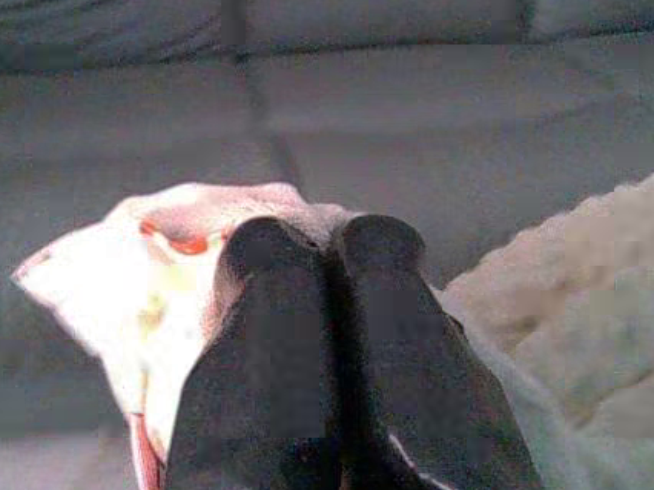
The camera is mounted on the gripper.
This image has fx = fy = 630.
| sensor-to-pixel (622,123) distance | 0.898 m |
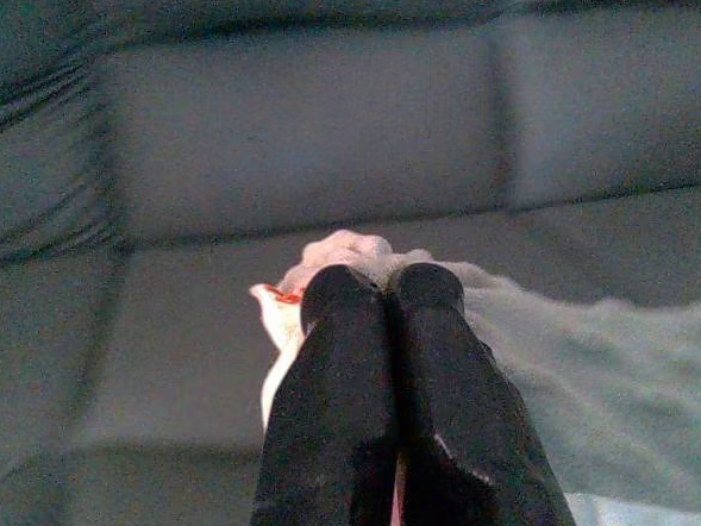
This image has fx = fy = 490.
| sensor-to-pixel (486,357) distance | 0.070 m |
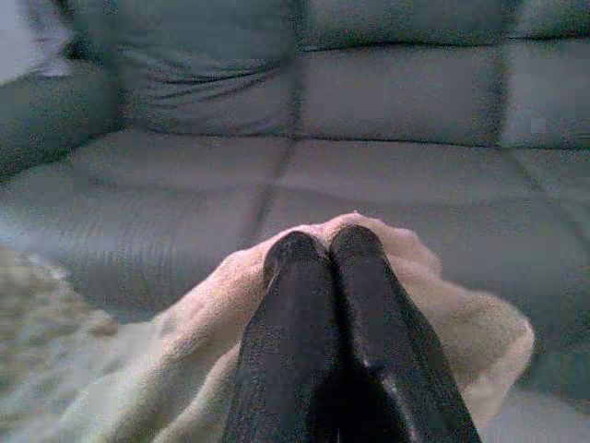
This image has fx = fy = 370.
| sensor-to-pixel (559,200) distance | 0.733 m |
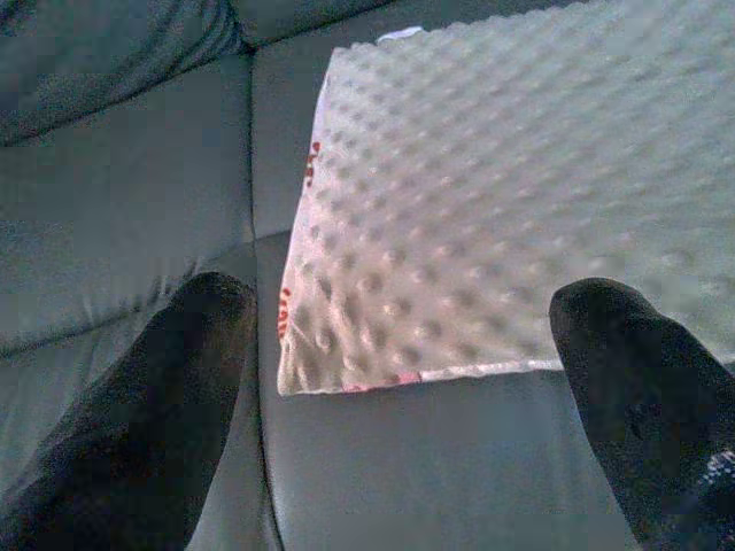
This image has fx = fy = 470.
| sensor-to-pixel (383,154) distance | 0.280 m |
